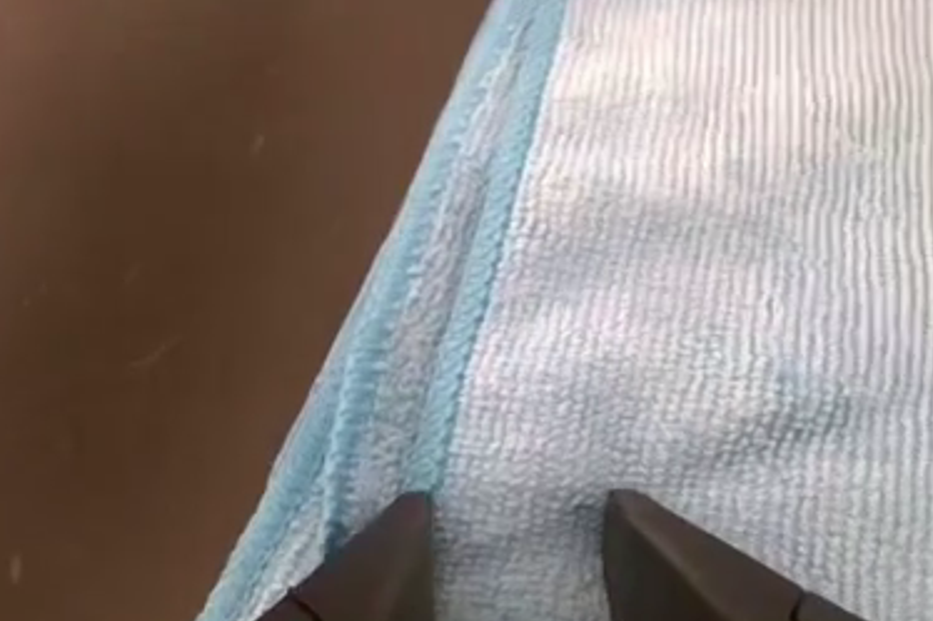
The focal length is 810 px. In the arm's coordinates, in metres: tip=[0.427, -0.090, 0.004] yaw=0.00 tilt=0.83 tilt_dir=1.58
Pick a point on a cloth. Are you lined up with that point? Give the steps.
Cloth: pixel (807, 280)
Spot straight below the gripper: (522, 545)
Error right in the picture ≈ 0.046 m
Error up in the picture ≈ 0.040 m
Picture right, in the arm's axes = (cos(yaw), sin(yaw)) = (cos(0.00), sin(0.00)) = (1.000, 0.000)
Picture up, in the arm's axes = (-sin(yaw), cos(yaw)) = (0.000, 1.000)
Move = error right * picture right + error up * picture up = 0.046 * (1.000, 0.000) + 0.040 * (0.000, 1.000) = (0.046, 0.040) m
New position = tip + move = (0.427, -0.090) + (0.046, 0.040) = (0.473, -0.050) m
Distance to move = sqrt(0.046^2 + 0.040^2) = 0.061 m
Lined up (within 0.02 m)? 0.061 >= 0.02, so no
